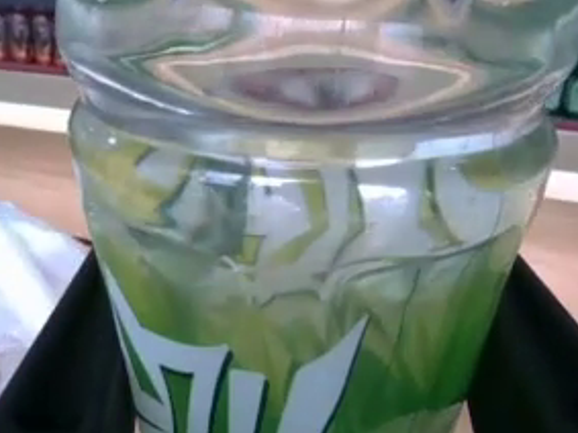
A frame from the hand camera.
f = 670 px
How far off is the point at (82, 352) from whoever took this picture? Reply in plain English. The point at (82, 352) sits 3.6 in from the camera.
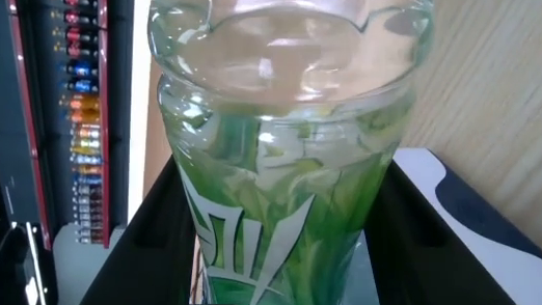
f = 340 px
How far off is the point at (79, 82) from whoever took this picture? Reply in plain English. The point at (79, 82) sits 60.2 in from the camera.
